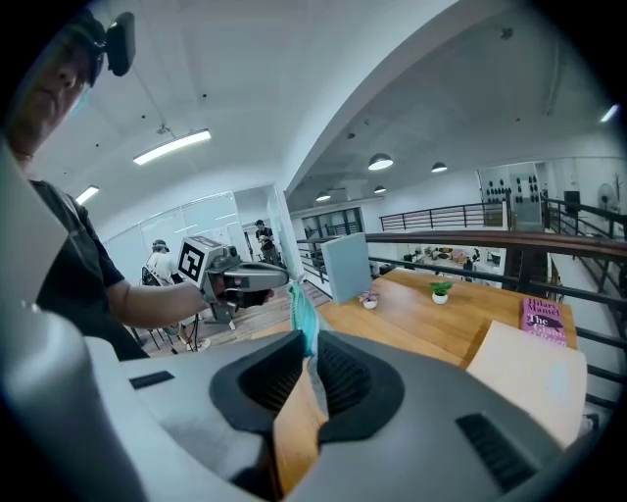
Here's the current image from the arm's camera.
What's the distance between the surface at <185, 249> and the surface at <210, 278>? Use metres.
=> 0.07 metres.
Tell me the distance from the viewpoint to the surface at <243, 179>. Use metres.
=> 2.75 metres.
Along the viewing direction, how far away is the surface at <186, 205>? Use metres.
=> 2.39 metres.
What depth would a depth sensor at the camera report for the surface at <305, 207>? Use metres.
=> 5.80 metres.
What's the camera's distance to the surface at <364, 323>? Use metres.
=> 0.55 metres.
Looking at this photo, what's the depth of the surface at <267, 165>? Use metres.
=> 2.86 metres.
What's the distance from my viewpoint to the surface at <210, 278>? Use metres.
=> 0.21 metres.
